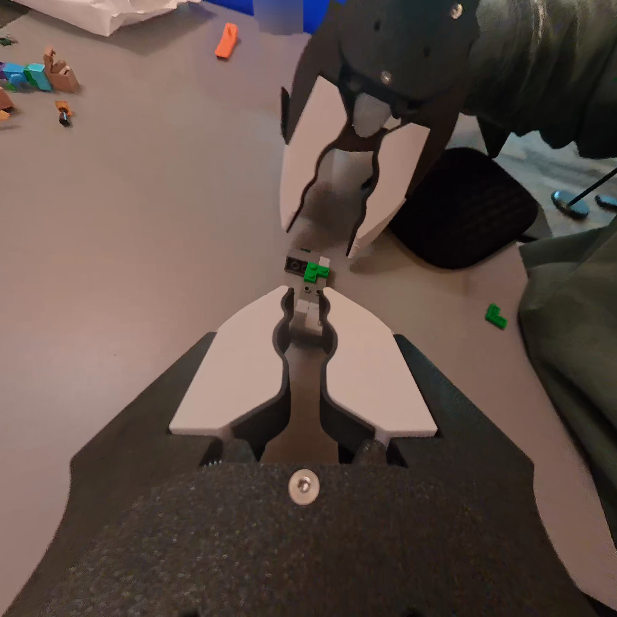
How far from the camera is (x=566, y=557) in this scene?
0.502 feet

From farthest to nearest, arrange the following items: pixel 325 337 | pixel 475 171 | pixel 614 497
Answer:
pixel 475 171, pixel 614 497, pixel 325 337

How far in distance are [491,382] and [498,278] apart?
0.107 metres

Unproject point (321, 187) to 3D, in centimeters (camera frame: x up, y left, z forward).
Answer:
(11.9, -1.3, 25.5)

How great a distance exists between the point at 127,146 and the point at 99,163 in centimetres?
3.1

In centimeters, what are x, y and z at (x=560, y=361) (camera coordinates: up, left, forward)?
(-3.9, -18.4, 18.9)

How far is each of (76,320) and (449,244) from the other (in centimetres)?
28.5

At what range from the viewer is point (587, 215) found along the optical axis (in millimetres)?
1690

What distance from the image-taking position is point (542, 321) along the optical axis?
20.8 cm

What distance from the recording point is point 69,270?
173mm

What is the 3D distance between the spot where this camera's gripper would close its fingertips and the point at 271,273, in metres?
0.067

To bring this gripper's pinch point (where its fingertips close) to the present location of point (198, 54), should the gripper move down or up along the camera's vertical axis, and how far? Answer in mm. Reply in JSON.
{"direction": "up", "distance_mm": 305}

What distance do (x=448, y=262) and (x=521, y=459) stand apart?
15.2 cm

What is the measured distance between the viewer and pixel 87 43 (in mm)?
286

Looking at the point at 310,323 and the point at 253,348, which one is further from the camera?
the point at 310,323

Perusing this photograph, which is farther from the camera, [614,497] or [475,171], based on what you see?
[475,171]

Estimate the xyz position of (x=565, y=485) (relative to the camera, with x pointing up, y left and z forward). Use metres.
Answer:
(-0.117, -0.170, 0.171)

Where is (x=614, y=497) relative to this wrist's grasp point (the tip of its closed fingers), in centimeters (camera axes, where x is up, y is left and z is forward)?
(-13.3, -20.2, 2.6)

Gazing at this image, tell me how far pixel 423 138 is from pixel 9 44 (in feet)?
1.368

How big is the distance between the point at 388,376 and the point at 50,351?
18.8cm

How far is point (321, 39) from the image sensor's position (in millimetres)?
147

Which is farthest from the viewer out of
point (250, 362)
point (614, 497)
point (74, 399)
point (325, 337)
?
point (614, 497)

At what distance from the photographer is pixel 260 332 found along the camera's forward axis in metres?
0.094

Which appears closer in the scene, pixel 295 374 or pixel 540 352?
pixel 295 374

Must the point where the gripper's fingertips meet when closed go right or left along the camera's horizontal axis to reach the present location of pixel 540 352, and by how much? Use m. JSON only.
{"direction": "right", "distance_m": 0.183}

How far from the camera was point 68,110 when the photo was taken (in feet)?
0.758

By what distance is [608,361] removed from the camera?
0.174 meters
